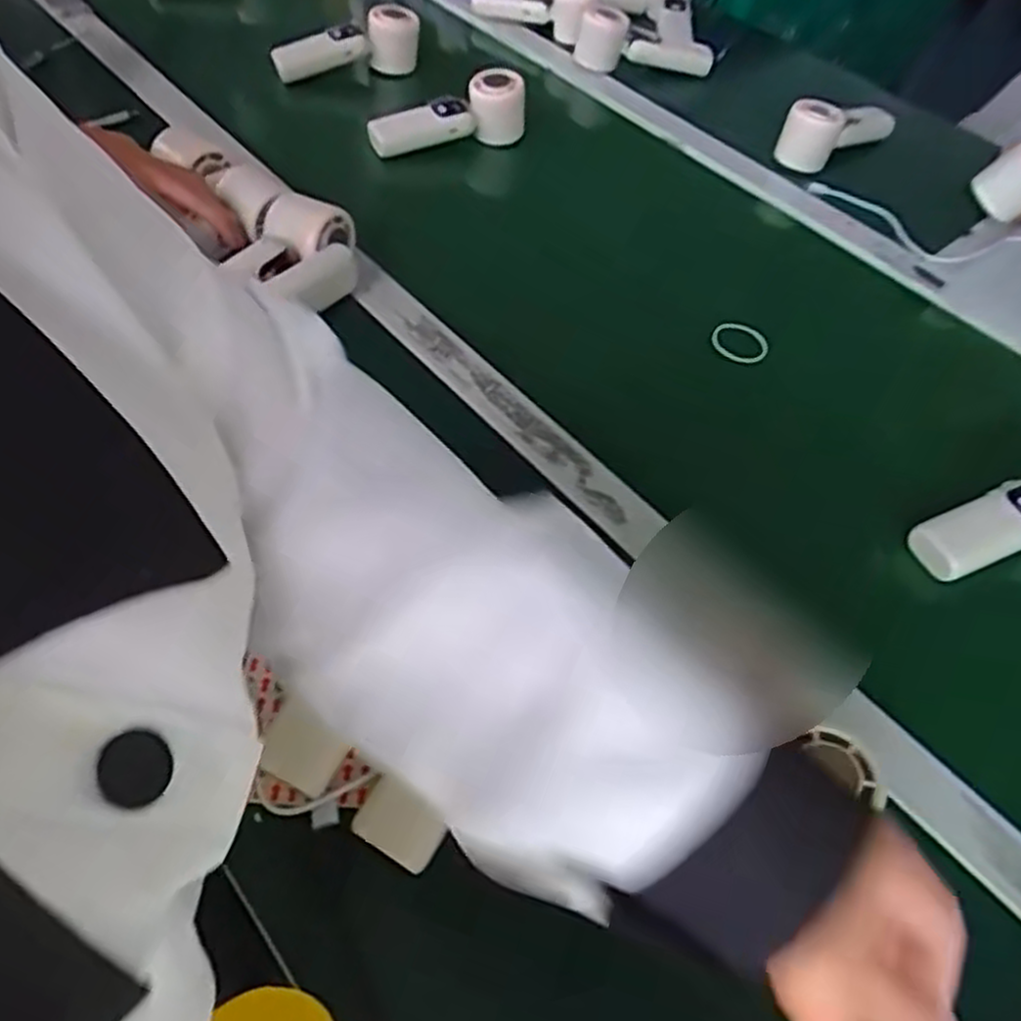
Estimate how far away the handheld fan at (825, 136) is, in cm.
86.2
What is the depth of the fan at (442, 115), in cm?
79.8
